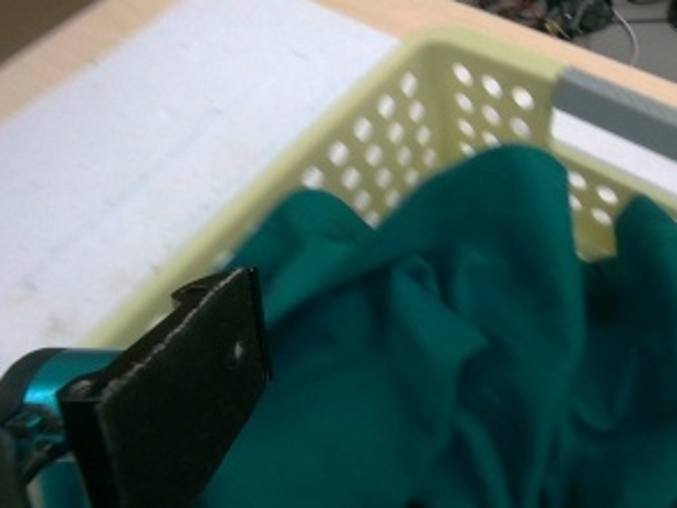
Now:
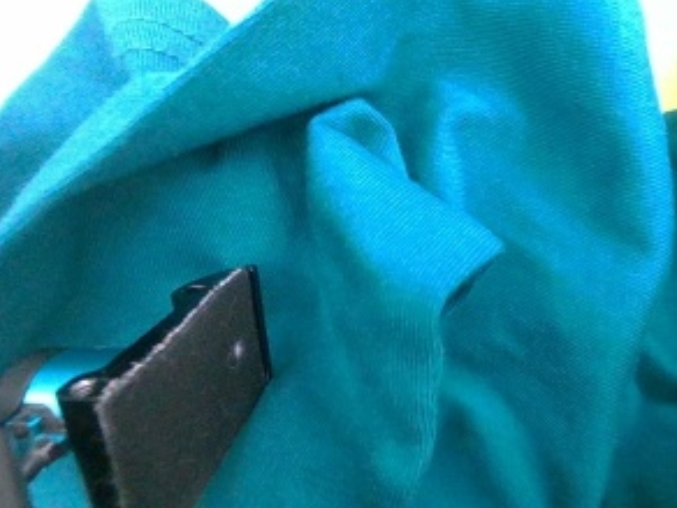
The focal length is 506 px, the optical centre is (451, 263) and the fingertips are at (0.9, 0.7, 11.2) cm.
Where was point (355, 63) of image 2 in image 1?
[416, 236]
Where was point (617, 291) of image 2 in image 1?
[553, 370]
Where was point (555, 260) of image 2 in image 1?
[519, 350]
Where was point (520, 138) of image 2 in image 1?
[504, 278]
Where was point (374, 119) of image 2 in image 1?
[424, 267]
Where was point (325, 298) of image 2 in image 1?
[395, 363]
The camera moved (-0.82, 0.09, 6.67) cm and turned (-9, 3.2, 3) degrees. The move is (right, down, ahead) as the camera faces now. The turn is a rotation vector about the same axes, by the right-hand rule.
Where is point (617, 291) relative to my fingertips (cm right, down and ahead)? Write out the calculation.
In image 1: (553, 370)
Lens distortion: small
With the camera's turn undone = (553, 370) rotated by (9, -3.2, -3) degrees = (525, 284)
Parallax in x = 525 - 617 = -92 px
Pixels from centre = 525 - 451 = 74 px
Depth = (focal length * move right - pixels from centre * move ahead) / parallax = (506 * (-0.82) - 74 * 6.67) / (-92) = (-414.92 - 493.58) / (-92) = -908.5 / (-92) = 9.9 cm
Right of the camera = (x - centre x) * depth / focal length = (617 - 451) * 9.9 / 506 = 3.2 cm
Down from the camera = (y - centre y) * depth / focal length = (291 - 263) * 9.9 / 506 = 0.5 cm
Offset = (right, down, depth) - fingertips = (3.2, 0.5, 9.9) - (0.9, 0.7, 11.2) = (2.3, -0.2, -1.3) cm
Between the fingers? maybe
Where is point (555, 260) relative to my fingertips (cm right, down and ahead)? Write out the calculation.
In image 1: (519, 350)
Lens distortion: small
With the camera's turn undone = (519, 350) rotated by (9, -3.2, -3) degrees = (492, 267)
Parallax in x = 492 - 555 = -63 px
Pixels from centre = 492 - 451 = 41 px
Depth = (focal length * move right - pixels from centre * move ahead) / parallax = (506 * (-0.82) - 41 * 6.67) / (-63) = (-414.92 - 273.47) / (-63) = -688.39 / (-63) = 10.9 cm
Right of the camera = (x - centre x) * depth / focal length = (555 - 451) * 10.9 / 506 = 2.2 cm
Down from the camera = (y - centre y) * depth / focal length = (260 - 263) * 10.9 / 506 = -0.1 cm
Offset = (right, down, depth) - fingertips = (2.2, -0.1, 10.9) - (0.9, 0.7, 11.2) = (1.3, -0.8, -0.3) cm
Between the fingers? yes
